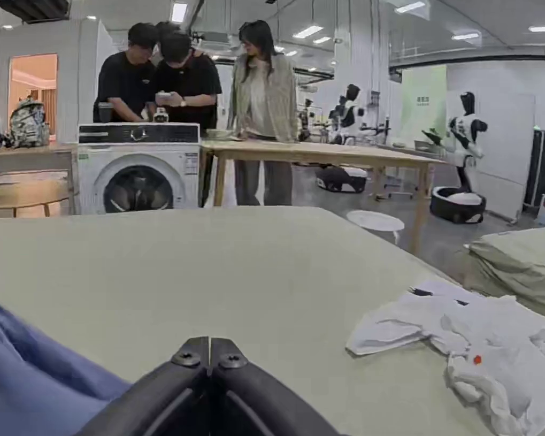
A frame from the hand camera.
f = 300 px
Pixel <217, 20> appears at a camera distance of 7776 millimetres.
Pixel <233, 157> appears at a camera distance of 1467 millimetres.
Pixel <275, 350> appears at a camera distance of 386 millimetres.
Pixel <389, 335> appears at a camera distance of 406 millimetres.
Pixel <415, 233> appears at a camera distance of 2258 millimetres.
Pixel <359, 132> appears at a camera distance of 4170 millimetres.
